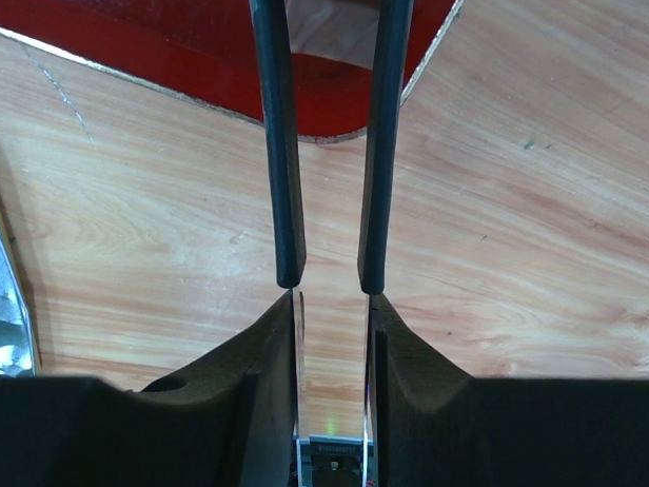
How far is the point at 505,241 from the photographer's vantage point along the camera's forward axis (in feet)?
0.748

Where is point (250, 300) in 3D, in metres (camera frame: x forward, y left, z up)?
(0.246, 0.039, -0.031)

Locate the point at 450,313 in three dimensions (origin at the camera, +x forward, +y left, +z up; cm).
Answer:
(26.7, -7.6, -4.2)

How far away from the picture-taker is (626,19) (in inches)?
6.06

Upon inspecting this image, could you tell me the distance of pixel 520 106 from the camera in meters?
0.176

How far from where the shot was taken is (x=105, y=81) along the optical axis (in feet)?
0.526

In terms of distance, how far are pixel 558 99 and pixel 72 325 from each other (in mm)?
261

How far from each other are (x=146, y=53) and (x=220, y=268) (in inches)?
4.31

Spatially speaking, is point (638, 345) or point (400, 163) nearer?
point (400, 163)

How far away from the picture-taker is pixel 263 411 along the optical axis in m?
0.075

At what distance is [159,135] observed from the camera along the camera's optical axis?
0.577ft

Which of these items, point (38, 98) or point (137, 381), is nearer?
point (38, 98)

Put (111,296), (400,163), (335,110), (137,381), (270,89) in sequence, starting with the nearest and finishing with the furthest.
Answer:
1. (270,89)
2. (335,110)
3. (400,163)
4. (111,296)
5. (137,381)

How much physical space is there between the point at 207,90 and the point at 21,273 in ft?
0.470

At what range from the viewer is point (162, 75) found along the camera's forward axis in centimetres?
14.2

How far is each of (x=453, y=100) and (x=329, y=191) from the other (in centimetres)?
6.4

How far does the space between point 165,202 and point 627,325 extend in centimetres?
29.7

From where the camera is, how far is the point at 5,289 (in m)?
0.224

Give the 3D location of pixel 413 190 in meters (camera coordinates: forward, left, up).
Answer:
(0.201, -0.040, 0.024)

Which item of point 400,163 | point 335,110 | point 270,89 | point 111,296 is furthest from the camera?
point 111,296

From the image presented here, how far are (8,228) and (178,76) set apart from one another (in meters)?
0.115

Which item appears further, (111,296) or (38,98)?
(111,296)

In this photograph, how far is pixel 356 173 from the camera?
0.194m
